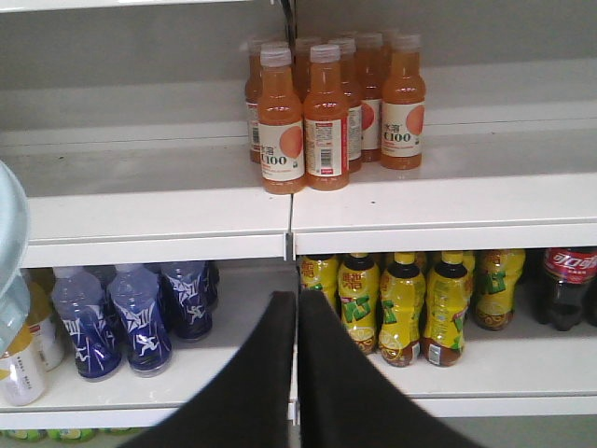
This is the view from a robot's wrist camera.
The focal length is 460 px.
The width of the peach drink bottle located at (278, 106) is 2 inches.
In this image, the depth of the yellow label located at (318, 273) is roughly 29 inches.
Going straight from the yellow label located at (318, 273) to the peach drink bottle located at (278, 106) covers 11 inches.
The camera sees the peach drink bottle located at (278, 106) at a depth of 24 inches.
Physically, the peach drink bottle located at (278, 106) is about 8 inches in length.
